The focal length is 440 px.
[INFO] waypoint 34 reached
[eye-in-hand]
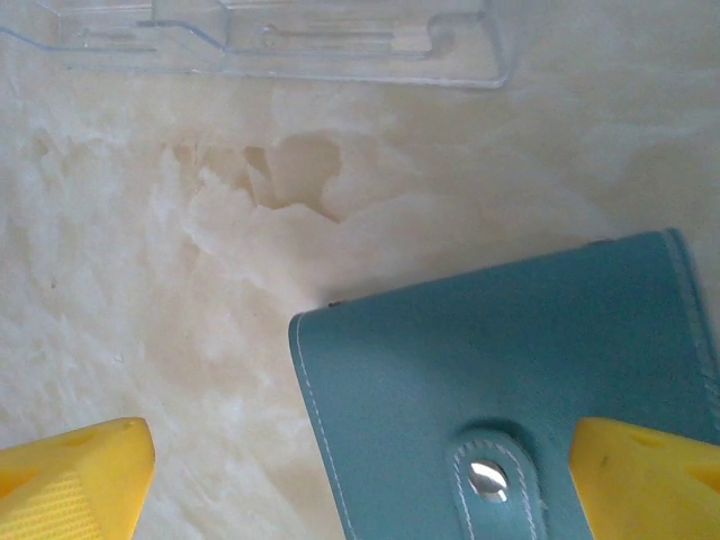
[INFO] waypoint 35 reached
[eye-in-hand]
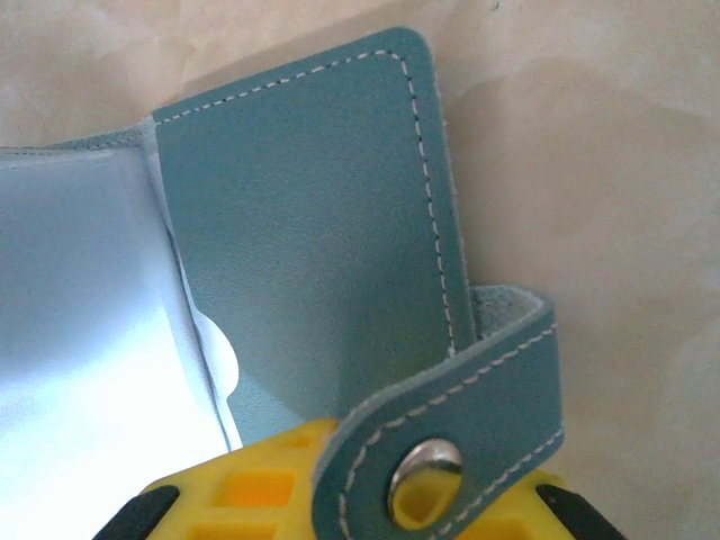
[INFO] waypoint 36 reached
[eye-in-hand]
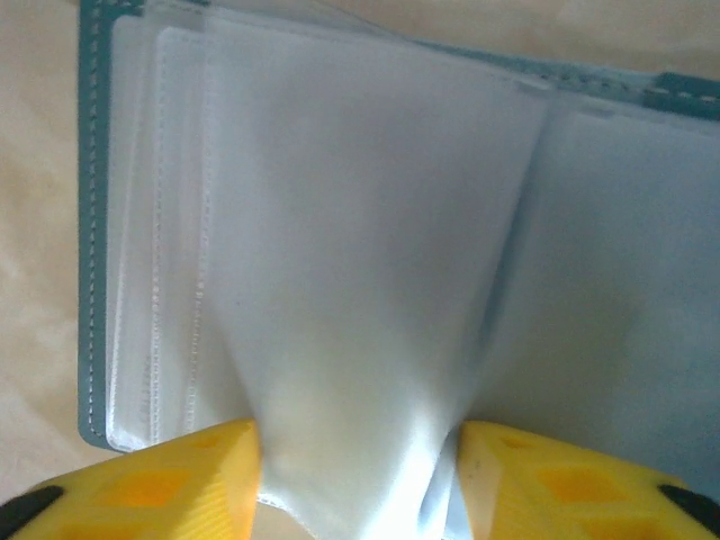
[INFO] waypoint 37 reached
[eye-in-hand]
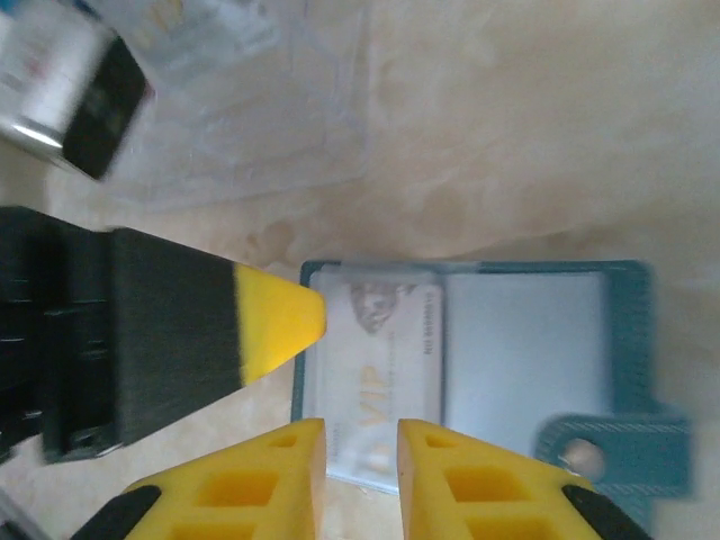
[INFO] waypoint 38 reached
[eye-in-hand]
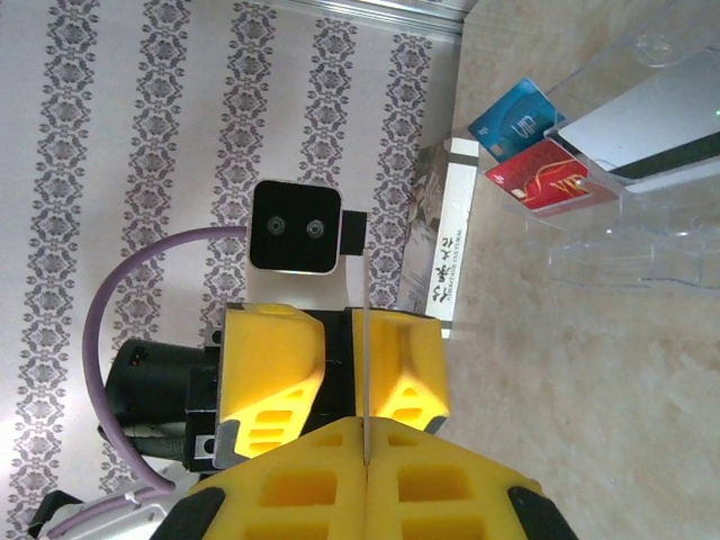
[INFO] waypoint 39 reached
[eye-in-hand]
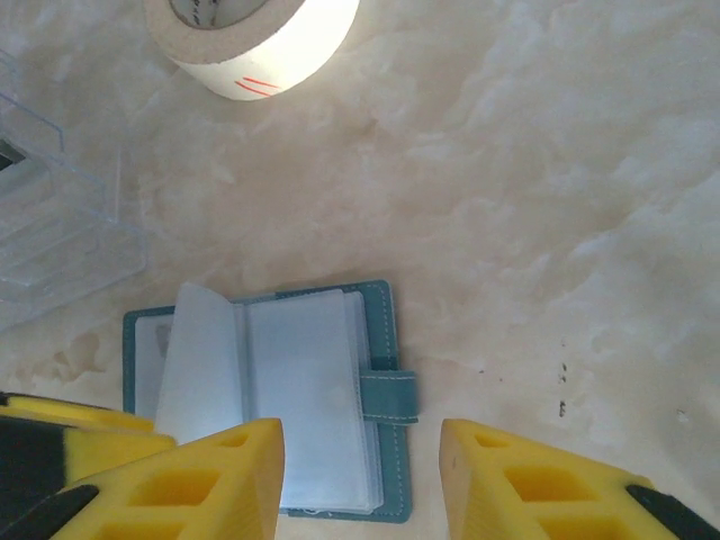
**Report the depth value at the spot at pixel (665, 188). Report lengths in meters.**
0.171 meters

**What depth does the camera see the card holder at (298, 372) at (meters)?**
0.198 meters

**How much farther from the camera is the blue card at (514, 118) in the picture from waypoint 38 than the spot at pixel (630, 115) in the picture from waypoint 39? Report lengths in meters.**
0.096 meters

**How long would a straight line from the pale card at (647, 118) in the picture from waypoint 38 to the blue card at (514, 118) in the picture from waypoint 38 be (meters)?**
0.096 meters

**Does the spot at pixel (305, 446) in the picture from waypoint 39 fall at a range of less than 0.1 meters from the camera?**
no

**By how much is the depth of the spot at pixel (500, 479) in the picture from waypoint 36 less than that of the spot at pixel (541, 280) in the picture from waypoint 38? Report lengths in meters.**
0.335 meters

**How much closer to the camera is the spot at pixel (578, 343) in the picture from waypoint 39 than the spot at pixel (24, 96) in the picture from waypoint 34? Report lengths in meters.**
0.040 meters

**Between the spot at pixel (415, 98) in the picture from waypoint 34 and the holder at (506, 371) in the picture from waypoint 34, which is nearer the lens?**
the holder at (506, 371) in the picture from waypoint 34

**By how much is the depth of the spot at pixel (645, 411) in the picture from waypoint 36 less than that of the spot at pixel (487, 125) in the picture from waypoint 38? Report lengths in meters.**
0.226 meters

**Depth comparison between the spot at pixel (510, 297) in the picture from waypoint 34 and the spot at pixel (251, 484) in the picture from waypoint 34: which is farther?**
the spot at pixel (251, 484) in the picture from waypoint 34

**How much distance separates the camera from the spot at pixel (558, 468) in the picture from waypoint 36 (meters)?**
0.070 meters

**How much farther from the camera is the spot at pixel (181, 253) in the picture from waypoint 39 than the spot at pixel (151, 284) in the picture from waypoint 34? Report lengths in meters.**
0.062 meters

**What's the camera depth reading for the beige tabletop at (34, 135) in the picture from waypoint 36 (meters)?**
0.102 meters

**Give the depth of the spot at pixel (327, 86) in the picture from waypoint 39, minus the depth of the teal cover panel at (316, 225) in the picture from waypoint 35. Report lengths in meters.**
0.157 meters

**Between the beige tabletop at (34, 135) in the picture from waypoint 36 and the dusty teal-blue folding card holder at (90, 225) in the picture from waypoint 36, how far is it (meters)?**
0.024 meters

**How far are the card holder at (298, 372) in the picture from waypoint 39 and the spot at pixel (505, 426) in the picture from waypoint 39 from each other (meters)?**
0.090 meters

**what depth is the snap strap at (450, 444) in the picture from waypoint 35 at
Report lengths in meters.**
0.054 meters

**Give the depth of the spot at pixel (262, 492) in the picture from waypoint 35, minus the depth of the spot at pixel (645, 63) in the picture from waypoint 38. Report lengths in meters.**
-0.116 meters

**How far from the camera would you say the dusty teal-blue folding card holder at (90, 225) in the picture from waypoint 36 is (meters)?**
0.103 meters

